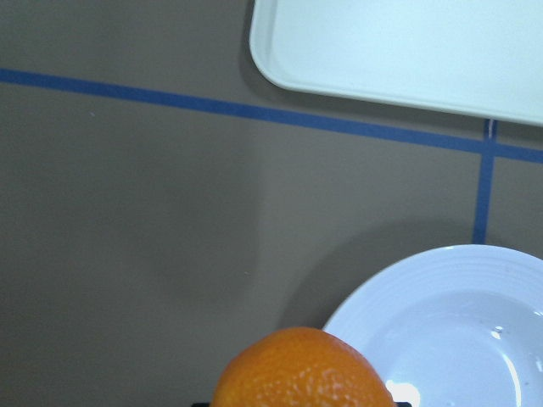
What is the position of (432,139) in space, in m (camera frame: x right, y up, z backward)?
(0.118, 0.049, -0.291)

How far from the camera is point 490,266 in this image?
0.249 m

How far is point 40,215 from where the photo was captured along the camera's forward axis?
0.276 metres

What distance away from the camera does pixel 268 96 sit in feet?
0.954

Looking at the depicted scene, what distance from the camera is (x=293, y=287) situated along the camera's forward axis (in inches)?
10.89

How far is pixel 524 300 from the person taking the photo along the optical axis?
25.2 centimetres

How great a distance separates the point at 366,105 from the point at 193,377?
229 mm

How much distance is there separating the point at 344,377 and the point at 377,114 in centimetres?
21.3

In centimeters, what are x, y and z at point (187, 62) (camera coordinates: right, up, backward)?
(-6.3, 10.6, -29.1)

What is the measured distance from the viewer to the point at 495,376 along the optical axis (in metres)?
0.264

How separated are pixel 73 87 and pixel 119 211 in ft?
0.316

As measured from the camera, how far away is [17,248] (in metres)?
0.273

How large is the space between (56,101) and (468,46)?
0.309 m

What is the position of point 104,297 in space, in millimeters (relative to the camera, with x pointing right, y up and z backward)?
(-115, -63, -272)

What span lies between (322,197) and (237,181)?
6.2cm

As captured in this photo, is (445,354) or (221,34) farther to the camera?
(221,34)

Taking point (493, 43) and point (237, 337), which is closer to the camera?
point (237, 337)

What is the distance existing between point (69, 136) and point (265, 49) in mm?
154

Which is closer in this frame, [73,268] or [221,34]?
[73,268]

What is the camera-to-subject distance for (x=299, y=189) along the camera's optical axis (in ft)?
0.935

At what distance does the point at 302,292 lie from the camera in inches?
10.89
